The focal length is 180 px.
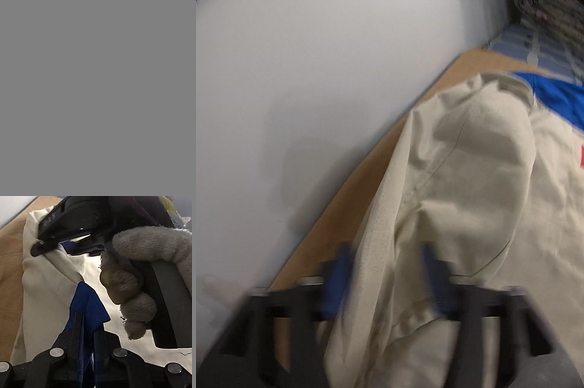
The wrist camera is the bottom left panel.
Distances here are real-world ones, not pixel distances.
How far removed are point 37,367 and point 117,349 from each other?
37 millimetres

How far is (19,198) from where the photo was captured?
1.318 feet

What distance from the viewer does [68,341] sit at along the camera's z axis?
0.286 feet

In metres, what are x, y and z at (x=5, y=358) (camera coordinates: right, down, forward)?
(-0.101, 0.078, 0.173)

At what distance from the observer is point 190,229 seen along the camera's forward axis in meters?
1.750

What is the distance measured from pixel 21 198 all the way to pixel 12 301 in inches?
13.45

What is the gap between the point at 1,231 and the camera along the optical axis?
0.311 meters

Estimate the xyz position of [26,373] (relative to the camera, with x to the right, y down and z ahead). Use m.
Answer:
(-0.030, 0.037, 0.068)

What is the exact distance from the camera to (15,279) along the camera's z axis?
25.3 centimetres

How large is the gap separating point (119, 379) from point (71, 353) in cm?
2.6

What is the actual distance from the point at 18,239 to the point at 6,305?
0.524 feet

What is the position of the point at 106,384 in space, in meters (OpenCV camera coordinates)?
(0.005, 0.038, 0.065)

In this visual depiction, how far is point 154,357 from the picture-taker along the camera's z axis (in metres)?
0.249

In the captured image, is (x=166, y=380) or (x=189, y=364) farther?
(x=189, y=364)

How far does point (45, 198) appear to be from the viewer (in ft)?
1.758

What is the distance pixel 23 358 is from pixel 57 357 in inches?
5.52

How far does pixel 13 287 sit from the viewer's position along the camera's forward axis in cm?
24.2

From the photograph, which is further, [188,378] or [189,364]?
[189,364]

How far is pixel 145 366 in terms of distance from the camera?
0.228 ft

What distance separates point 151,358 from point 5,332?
0.207 m
